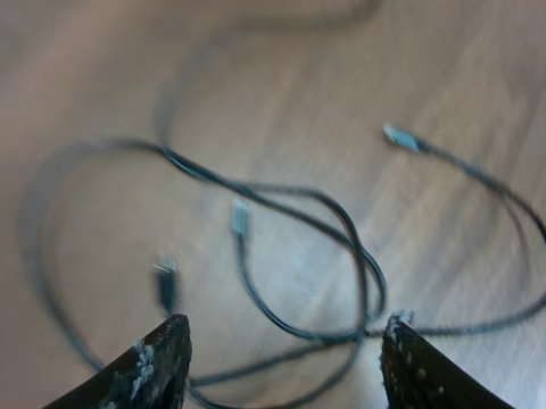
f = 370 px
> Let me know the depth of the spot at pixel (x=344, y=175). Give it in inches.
12.2
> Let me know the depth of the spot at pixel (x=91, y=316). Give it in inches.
11.6
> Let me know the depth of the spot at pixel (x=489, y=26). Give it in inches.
13.5
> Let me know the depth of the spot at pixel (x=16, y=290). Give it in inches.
12.1
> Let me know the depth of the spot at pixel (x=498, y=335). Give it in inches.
10.2
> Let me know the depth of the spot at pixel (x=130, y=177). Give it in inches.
13.0
